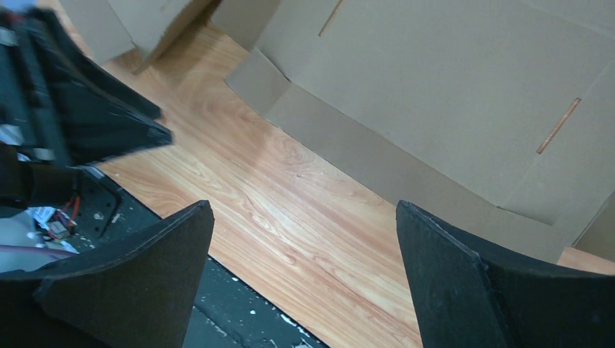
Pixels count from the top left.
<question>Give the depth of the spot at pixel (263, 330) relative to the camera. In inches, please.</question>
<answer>14.2 inches or so.</answer>
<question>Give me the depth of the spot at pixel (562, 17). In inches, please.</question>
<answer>11.4 inches.</answer>
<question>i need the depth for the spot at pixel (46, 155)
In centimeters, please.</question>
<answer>Its depth is about 22.3 centimeters.</answer>
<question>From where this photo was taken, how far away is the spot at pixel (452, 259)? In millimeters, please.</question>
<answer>Roughly 92 millimeters from the viewpoint.</answer>
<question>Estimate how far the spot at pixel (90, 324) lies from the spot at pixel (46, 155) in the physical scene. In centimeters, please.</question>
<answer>21.4 centimeters</answer>
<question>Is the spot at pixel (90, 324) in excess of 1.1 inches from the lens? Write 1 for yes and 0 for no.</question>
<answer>1</answer>
